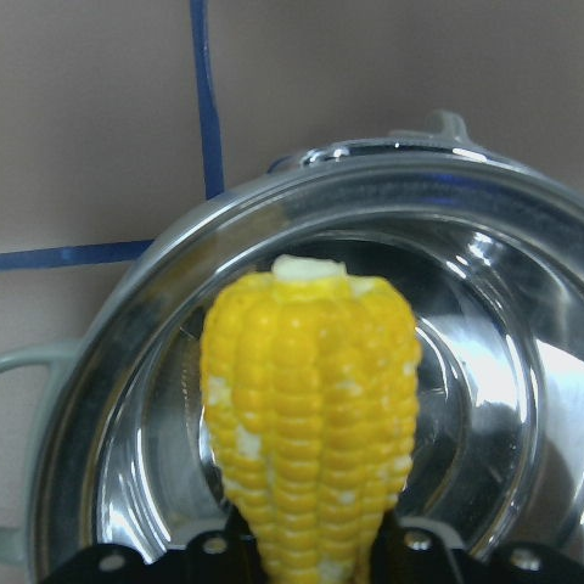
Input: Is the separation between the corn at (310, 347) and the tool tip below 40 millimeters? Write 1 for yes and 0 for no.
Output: 0
